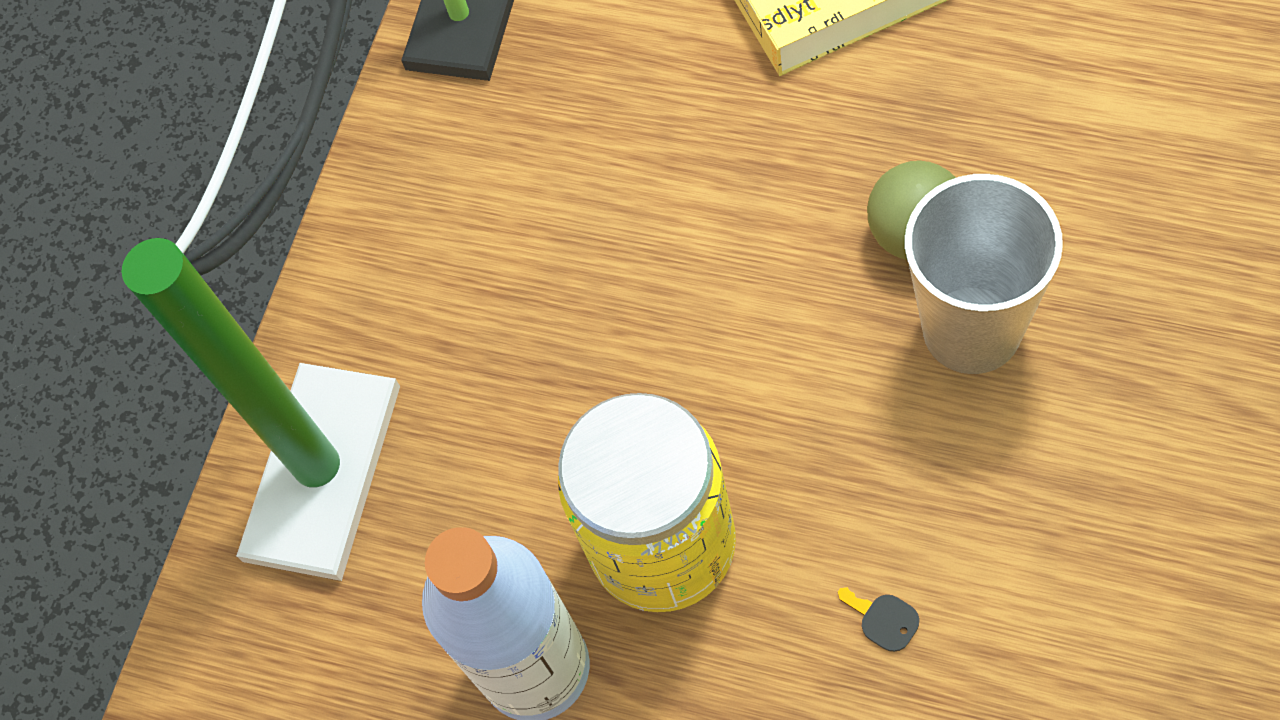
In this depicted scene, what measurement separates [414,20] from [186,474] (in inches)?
41.89

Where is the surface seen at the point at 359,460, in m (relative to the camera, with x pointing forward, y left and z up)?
(0.966, 0.158, -0.057)

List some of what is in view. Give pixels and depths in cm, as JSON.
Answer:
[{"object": "jar", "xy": [647, 501], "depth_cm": 81.9}, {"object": "key", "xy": [884, 619], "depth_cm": 90.4}]

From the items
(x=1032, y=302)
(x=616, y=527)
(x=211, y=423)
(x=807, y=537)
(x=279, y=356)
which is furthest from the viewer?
(x=211, y=423)

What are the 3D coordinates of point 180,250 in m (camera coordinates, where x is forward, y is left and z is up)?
(0.750, 0.201, 0.048)

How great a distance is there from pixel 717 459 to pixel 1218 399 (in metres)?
0.29

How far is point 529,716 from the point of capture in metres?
0.90

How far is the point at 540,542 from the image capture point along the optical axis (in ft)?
3.11

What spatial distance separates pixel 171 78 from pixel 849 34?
142.5 centimetres

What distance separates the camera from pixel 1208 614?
888 mm

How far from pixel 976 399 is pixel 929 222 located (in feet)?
0.37

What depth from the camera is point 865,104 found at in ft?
3.41

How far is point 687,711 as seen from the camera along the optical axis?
90.0 centimetres

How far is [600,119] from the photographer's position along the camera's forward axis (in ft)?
3.47

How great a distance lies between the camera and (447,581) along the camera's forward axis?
747 millimetres

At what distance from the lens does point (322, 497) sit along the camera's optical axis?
95.9 centimetres

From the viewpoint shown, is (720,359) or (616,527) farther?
(720,359)

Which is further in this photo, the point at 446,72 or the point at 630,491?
the point at 446,72
